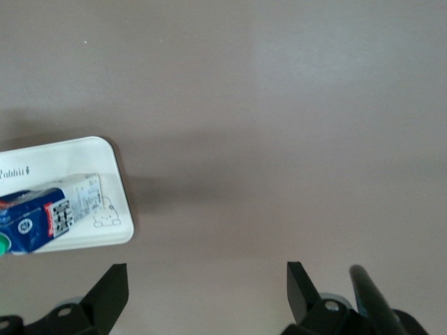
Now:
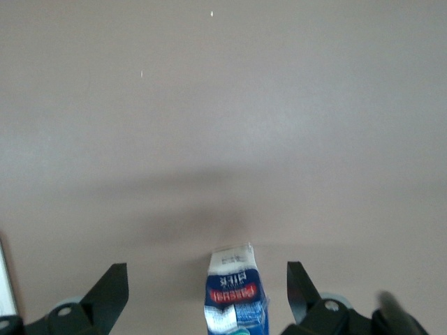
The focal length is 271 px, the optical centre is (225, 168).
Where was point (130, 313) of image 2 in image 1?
[241, 221]
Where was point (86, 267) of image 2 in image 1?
[200, 175]
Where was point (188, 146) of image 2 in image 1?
[318, 46]
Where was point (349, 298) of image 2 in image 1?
out of view
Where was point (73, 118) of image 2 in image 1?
[190, 14]
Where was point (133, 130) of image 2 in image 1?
[256, 27]
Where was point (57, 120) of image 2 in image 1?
[172, 16]
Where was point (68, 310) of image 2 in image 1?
on the gripper
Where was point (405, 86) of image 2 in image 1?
out of view
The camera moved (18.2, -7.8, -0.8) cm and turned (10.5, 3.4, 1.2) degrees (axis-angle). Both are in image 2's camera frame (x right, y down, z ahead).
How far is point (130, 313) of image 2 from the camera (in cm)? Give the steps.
Match in image 1: (241, 221)
Lens distortion: small
Corrected for the turn = (241, 221) rotated by (-10.5, -3.4, -1.2) degrees = (227, 275)
Disparity in x = 227 - 130 = 97 px
Pixels from centre = 227 - 225 = 2 px
Depth = (focal length * move right - pixels from centre * move ahead) / disparity = (271 * 18.2 - 2 * (-0.8)) / 97 = (4932.2 - (-1.6)) / 97 = 4933.8 / 97 = 50.9 cm
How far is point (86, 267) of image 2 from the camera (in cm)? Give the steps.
Match in image 1: (200, 175)
Lens distortion: small
Corrected for the turn = (200, 175) rotated by (-10.5, -3.4, -1.2) degrees = (184, 226)
Disparity in x = 184 - 86 = 98 px
Pixels from centre = 184 - 225 = -41 px
Depth = (focal length * move right - pixels from centre * move ahead) / disparity = (271 * 18.2 - (-41) * (-0.8)) / 98 = (4932.2 - 32.8) / 98 = 4899.4 / 98 = 50.0 cm
